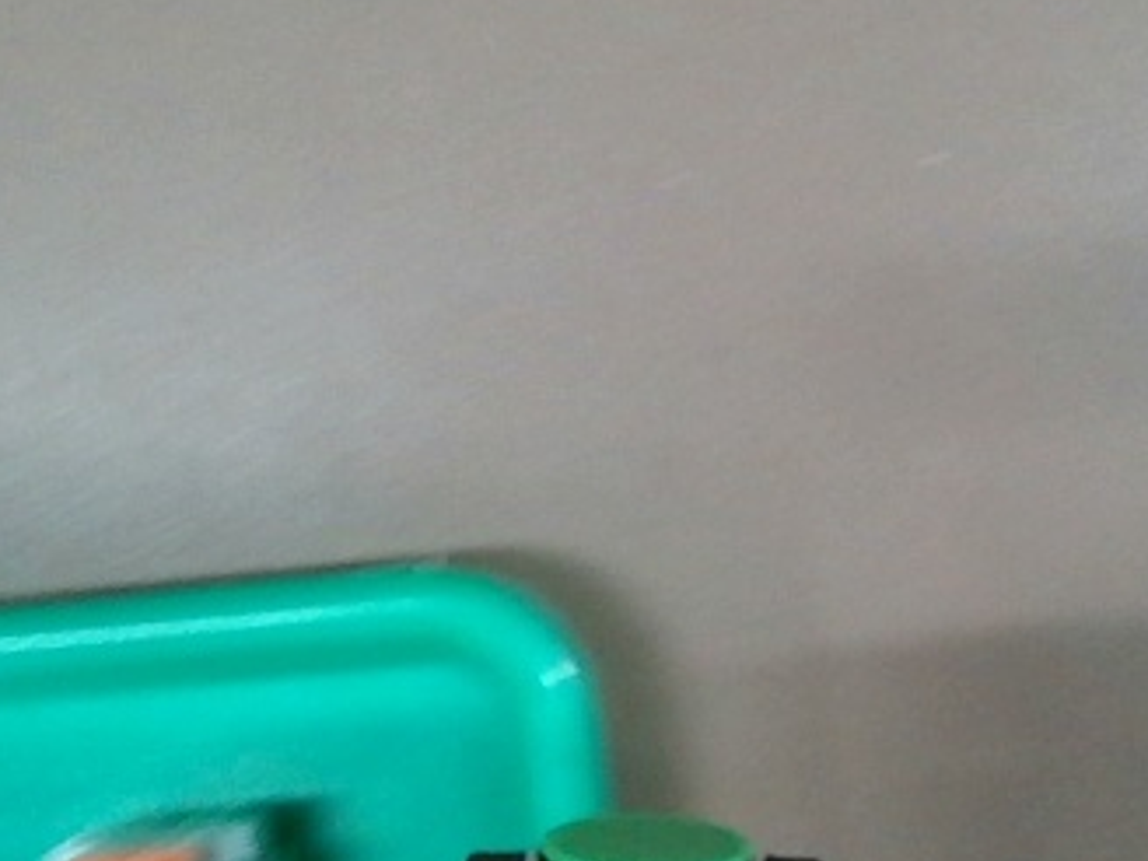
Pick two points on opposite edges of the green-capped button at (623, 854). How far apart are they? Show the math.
Actual size: about 2.4 cm
Opposite edges: (540, 854), (754, 854)
Size in the image = 754 - 540 = 214 px
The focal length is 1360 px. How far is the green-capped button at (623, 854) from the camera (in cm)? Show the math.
Distance = focal length * actual size / size in the image = 1360 * 2.4 / 214 = 15.3 cm
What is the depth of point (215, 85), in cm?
25.5
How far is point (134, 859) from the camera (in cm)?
23.8
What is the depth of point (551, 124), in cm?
25.3
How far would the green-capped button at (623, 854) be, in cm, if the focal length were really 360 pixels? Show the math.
Distance = focal length * actual size / size in the image = 360 * 2.4 / 214 = 4.0 cm
